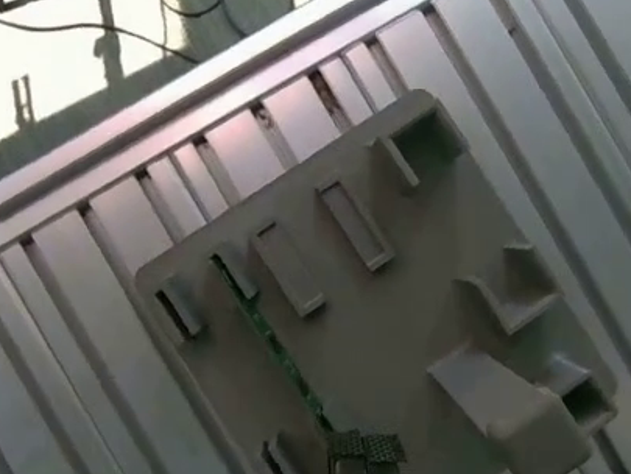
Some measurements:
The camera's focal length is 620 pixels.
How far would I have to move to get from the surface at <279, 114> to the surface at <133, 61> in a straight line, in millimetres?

Roughly 936 millimetres

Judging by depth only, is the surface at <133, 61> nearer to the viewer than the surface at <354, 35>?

Nope

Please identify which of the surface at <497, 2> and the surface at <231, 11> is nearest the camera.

The surface at <497, 2>

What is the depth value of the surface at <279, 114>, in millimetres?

Roughly 367 millimetres

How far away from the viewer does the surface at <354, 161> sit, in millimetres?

Roughly 359 millimetres

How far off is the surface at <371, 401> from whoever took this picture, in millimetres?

Roughly 361 millimetres

